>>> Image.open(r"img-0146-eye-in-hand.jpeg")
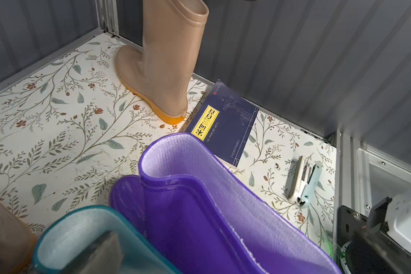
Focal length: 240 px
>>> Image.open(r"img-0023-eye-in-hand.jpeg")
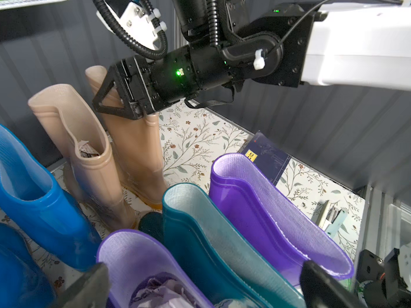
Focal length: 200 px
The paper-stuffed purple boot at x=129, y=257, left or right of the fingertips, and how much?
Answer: 7.3 centimetres left.
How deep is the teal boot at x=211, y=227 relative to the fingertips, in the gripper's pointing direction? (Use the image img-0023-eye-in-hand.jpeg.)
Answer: 7.4 centimetres.
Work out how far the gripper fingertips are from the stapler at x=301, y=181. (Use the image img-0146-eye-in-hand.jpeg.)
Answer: 43.5 centimetres.
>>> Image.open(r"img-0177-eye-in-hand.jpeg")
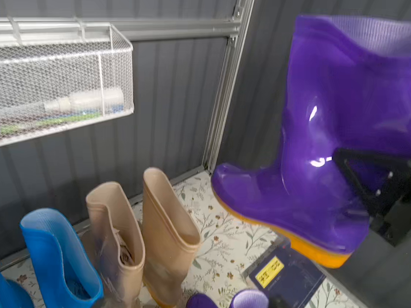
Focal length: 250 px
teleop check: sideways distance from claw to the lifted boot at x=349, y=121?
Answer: 17.0 centimetres right.
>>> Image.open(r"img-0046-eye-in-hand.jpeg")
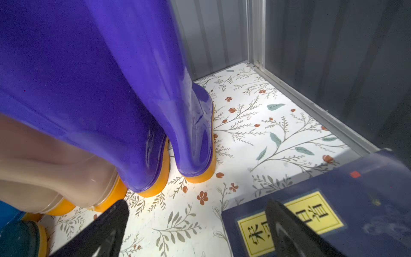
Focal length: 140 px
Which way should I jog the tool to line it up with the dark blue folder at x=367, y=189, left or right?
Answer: Right.
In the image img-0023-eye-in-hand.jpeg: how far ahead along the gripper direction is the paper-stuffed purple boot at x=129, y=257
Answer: 7.0 centimetres.
